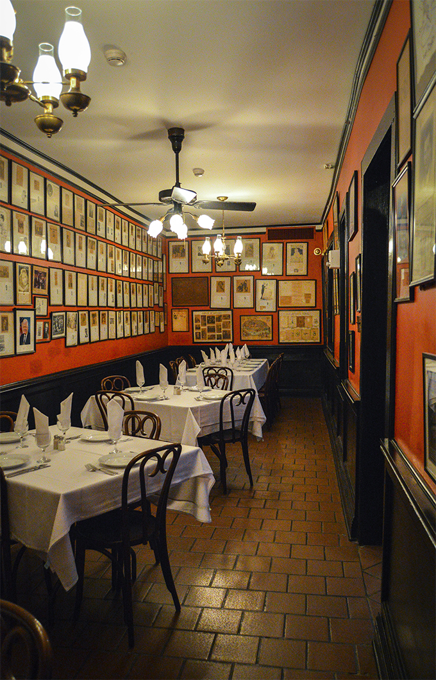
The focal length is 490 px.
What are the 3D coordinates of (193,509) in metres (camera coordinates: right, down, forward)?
(-0.16, 1.06, 3.09)

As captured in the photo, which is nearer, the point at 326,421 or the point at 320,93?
the point at 320,93

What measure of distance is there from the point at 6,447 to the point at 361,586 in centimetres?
230

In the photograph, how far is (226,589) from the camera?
111 inches

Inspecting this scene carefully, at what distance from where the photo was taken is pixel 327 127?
4.55m

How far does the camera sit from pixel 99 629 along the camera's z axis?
8.19 feet

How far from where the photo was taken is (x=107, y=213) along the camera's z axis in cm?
698

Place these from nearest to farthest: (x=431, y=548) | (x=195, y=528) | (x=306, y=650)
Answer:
(x=431, y=548)
(x=306, y=650)
(x=195, y=528)

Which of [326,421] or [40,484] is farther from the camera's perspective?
[326,421]

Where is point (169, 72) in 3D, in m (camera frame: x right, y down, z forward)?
(-0.34, -1.89, 3.47)

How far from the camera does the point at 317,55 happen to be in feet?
10.7

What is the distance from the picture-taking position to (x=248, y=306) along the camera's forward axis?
31.6ft

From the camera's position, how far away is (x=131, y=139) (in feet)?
15.8

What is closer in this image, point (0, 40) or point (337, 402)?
point (0, 40)

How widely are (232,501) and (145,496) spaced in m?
1.76

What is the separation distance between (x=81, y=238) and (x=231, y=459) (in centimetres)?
326

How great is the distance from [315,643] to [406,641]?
0.66 m

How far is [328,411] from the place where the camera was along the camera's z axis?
720cm

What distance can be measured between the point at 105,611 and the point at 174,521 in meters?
1.14

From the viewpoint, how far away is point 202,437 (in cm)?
454

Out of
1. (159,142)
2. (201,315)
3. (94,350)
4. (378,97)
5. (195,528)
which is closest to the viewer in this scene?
(378,97)

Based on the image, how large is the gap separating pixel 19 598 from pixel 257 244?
7730 mm

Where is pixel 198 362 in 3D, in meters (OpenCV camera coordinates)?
(-0.39, 0.46, 9.88)
